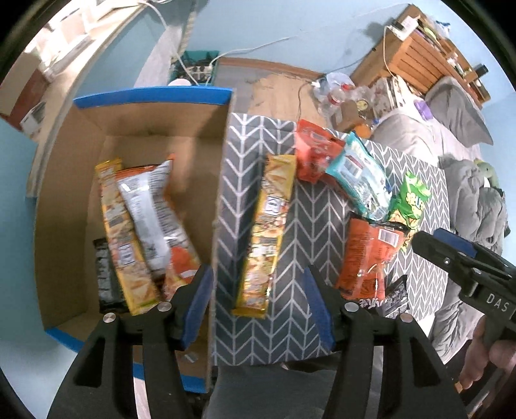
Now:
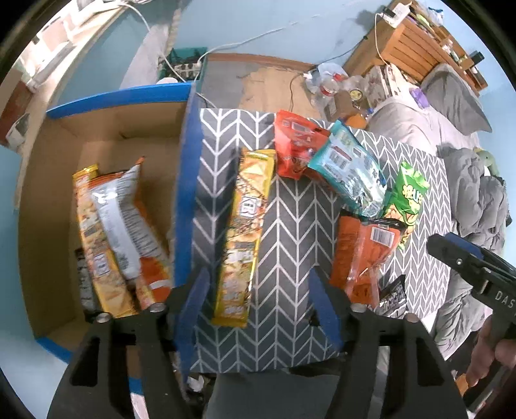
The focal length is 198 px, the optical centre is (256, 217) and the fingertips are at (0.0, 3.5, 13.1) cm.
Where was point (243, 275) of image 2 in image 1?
[265, 268]
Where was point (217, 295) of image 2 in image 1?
[239, 287]
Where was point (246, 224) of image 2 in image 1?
[270, 221]
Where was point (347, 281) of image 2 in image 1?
[356, 277]
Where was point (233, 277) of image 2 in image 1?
[256, 270]
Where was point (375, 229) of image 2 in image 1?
[382, 230]
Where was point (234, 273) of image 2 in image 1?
[257, 266]
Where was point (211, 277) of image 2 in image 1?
[233, 270]
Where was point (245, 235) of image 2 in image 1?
[269, 231]
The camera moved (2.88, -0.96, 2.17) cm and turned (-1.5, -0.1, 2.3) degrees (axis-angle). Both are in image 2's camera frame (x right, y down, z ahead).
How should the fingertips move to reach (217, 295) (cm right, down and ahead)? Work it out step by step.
Match in image 1: (239, 287)
Lens distortion: too large to triangulate
Depth ≈ 21.1 cm
Right of the camera ≈ -4.5 cm
Down from the camera ≈ 9.0 cm
From the fingertips = (right, down, depth) − fingertips = (-4.5, 9.0, 21.1) − (0.0, 3.5, 13.1) = (-4.5, 5.5, 8.0) cm
Between the fingers? no
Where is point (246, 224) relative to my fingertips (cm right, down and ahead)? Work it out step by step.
Match in image 1: (270, 221)
Lens distortion: small
With the camera's turn undone = (270, 221) rotated by (1.5, 0.1, -2.3) degrees = (270, 215)
Shift in x = 270 − 246 = 24 px
Pixels from centre = 270 − 256 = 14 px
Depth = (focal length × move right − pixels from centre × move ahead) ÷ shift = (198 × 2.88 − 14 × 2.17) ÷ 24 = (570.24 − 30.38) ÷ 24 = 539.86 ÷ 24 = 22.5 cm
Right of the camera = (x − centre x) × depth ÷ focal length = (246 − 256) × 22.5 ÷ 198 = -1.1 cm
Down from the camera = (y − centre y) × depth ÷ focal length = (224 − 217) × 22.5 ÷ 198 = 0.8 cm
From the fingertips = (right, down, depth) − fingertips = (-1.1, 0.8, 22.5) − (0.0, 3.5, 13.1) = (-1.1, -2.7, 9.4) cm
Between the fingers? no
